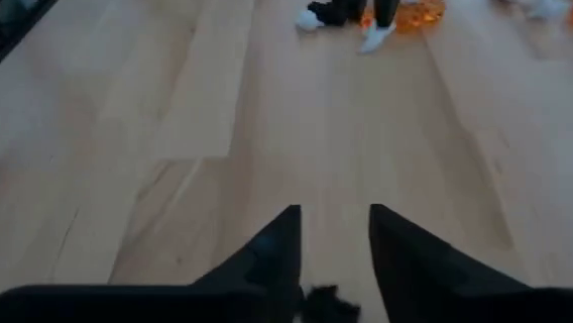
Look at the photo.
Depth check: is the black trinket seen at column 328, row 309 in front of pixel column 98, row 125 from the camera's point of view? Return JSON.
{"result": true}

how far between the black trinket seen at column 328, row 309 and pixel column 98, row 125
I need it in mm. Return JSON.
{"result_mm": 175}

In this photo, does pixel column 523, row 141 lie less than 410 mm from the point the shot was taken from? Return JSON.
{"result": true}

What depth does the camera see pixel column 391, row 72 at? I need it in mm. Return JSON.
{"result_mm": 221}

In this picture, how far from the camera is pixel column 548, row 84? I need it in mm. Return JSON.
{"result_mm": 204}

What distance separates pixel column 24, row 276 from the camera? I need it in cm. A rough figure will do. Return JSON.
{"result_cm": 15}

